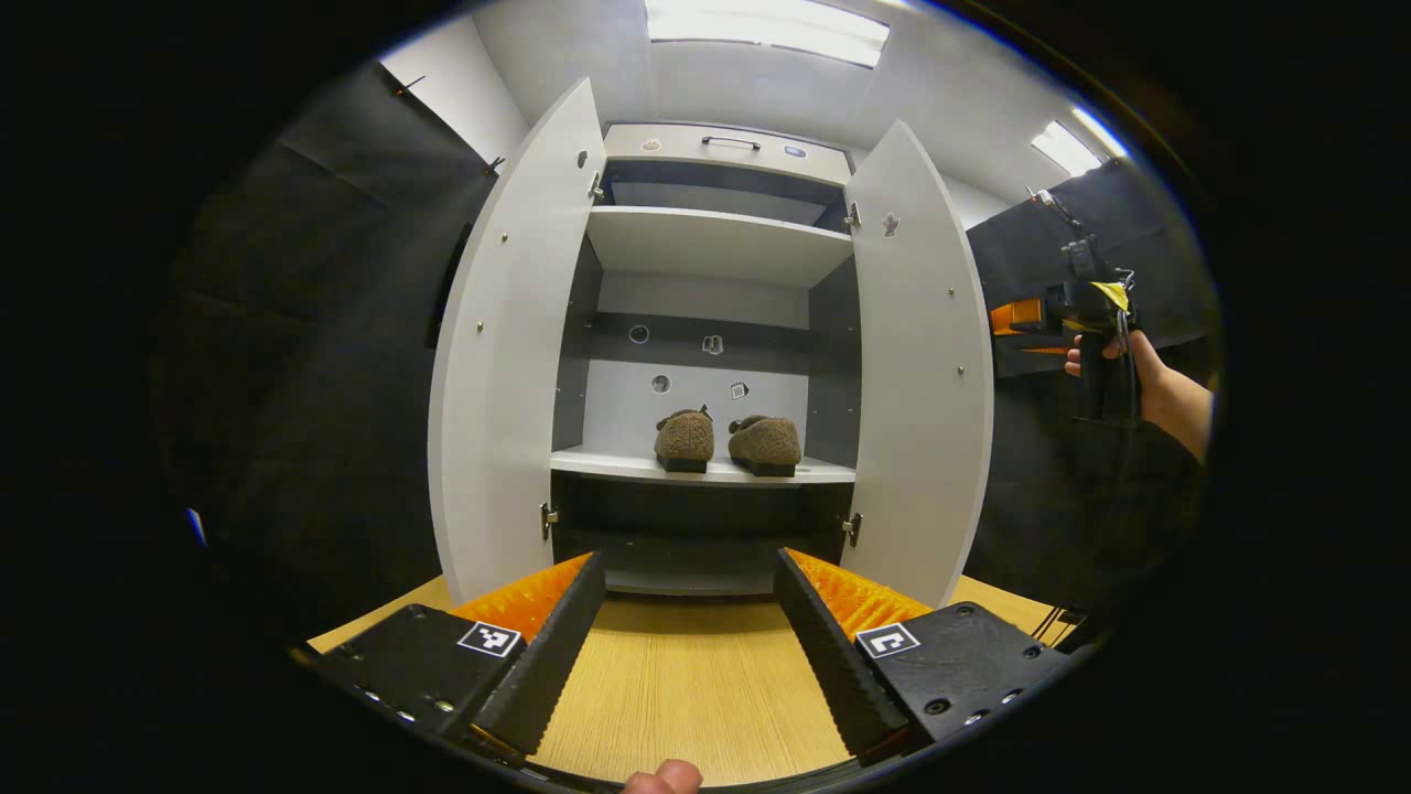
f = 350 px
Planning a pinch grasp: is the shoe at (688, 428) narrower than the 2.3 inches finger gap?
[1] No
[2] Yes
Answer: 1
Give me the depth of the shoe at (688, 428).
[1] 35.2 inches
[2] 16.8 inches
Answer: 2
